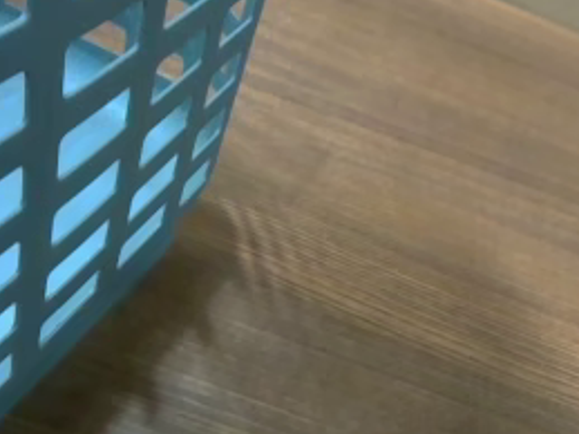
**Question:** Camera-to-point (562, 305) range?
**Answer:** Approximately 33.1 centimetres.

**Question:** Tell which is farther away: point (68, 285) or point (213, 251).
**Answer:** My answer is point (213, 251).

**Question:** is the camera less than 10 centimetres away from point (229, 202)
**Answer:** No

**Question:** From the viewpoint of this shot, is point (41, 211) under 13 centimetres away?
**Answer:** No

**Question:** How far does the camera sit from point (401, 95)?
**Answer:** It's roughly 43.8 centimetres from the lens.

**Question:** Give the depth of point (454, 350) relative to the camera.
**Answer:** About 29.8 centimetres.

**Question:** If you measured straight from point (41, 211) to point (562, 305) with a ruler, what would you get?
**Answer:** They're about 25.0 centimetres apart.

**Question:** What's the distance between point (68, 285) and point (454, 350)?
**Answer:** Straight line: 16.3 centimetres.

